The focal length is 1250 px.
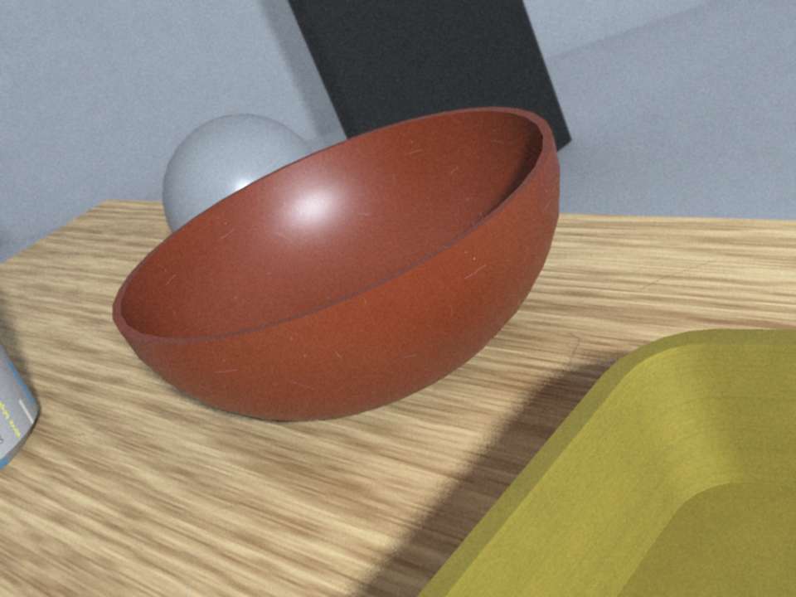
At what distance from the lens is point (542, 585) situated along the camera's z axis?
9.51 inches

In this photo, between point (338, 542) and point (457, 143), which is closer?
point (338, 542)

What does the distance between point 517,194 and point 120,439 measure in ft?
0.577

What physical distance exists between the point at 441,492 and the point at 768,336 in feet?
0.344

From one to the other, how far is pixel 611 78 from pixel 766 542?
252.5 cm

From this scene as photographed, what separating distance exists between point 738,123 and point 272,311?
6.220ft

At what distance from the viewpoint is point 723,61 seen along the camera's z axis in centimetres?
251.3

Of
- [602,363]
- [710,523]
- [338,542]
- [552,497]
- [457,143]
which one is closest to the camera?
[552,497]

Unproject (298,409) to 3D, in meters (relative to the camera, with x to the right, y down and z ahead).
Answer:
(-0.028, 0.031, 0.351)

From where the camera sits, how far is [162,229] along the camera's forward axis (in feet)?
2.108

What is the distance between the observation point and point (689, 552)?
0.263m

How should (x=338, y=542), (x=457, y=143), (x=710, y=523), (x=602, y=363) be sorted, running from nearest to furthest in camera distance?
(x=710, y=523)
(x=338, y=542)
(x=602, y=363)
(x=457, y=143)

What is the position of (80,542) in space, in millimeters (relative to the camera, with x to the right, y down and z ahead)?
(-96, 74, 378)

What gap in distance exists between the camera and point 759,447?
0.269 meters

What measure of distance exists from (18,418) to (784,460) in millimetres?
288

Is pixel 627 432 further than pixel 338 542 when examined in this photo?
No

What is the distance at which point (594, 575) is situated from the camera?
254mm

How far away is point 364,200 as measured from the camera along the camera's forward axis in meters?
0.456

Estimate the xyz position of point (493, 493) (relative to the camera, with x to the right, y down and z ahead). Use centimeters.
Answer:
(2.4, 4.9, 31.6)

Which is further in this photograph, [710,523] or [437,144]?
[437,144]

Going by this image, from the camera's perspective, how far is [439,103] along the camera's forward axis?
2217mm

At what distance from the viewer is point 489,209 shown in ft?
1.408

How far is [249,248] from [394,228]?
5.2 cm
